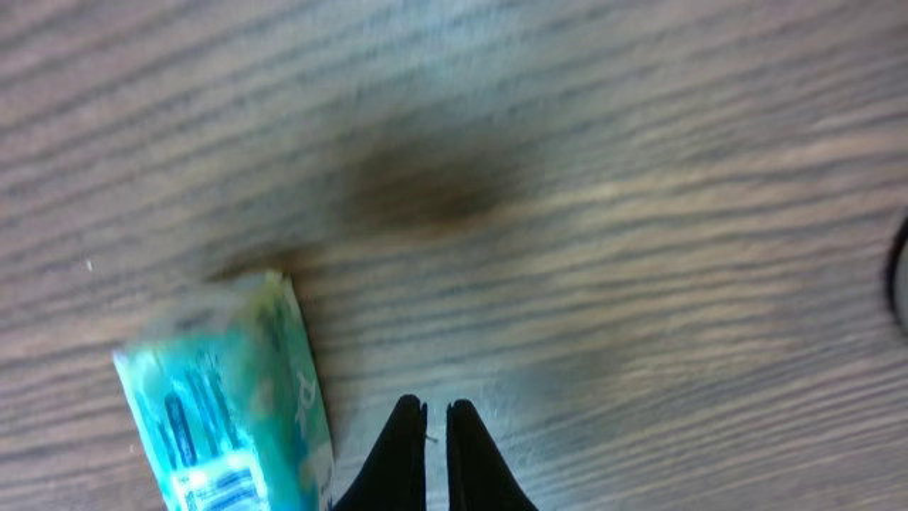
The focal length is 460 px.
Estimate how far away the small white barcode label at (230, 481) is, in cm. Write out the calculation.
True size ~ 1.9 cm
Endpoints: (173, 481), (263, 481)
Apparent size = 263 - 173 = 90 px
Depth = focal length * true size / apparent size = 460 * 1.9 / 90 = 9.7 cm
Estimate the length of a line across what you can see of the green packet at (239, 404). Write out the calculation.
True size ~ 4.8 cm
Endpoints: (140, 431), (317, 384)
Apparent size = sqrt((317 - 140)**2 + (431 - 384)**2) = 183 px
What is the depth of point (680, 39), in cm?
12.5
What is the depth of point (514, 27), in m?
0.12
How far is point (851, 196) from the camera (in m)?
0.14
